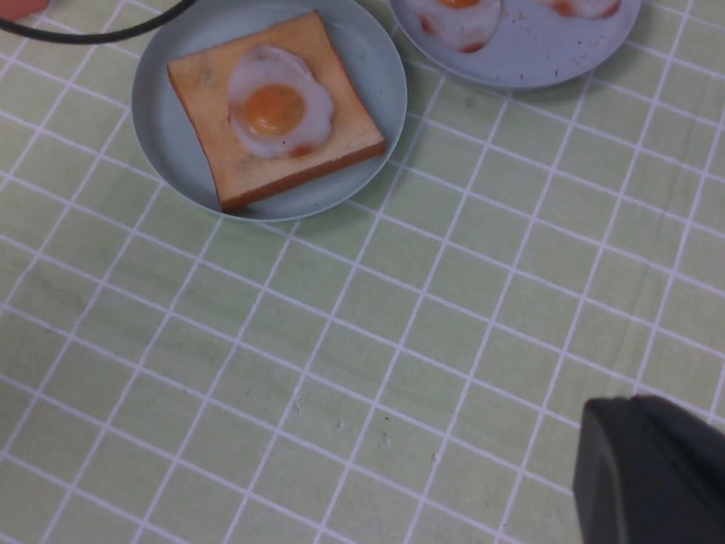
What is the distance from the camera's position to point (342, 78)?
47.6 centimetres

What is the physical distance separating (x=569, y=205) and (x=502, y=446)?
0.170 m

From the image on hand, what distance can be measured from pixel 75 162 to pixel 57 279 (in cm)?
8.5

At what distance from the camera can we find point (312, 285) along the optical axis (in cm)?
44.9

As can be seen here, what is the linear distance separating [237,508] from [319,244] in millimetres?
174

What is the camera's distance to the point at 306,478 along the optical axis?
1.346 feet

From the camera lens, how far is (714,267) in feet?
1.504

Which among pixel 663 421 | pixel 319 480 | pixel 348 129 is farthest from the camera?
pixel 348 129

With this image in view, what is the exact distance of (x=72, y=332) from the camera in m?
0.436

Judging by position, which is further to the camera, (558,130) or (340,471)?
(558,130)

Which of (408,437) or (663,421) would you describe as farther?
(408,437)

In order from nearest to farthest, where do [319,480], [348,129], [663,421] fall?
[663,421], [319,480], [348,129]

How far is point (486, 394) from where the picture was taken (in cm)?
42.8

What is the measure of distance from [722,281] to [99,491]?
0.415 m

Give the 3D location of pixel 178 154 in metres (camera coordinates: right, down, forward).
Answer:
(-0.127, -0.081, 0.472)

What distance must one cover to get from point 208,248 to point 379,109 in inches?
6.11

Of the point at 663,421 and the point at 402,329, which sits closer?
the point at 663,421

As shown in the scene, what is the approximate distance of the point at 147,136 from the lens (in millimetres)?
468

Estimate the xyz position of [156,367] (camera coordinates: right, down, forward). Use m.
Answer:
(-0.130, 0.060, 0.430)

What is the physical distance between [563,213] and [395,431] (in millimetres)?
187

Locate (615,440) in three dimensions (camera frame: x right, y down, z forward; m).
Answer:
(0.035, 0.023, 0.095)

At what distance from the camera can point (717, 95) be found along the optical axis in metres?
0.501

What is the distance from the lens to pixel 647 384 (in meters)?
0.432
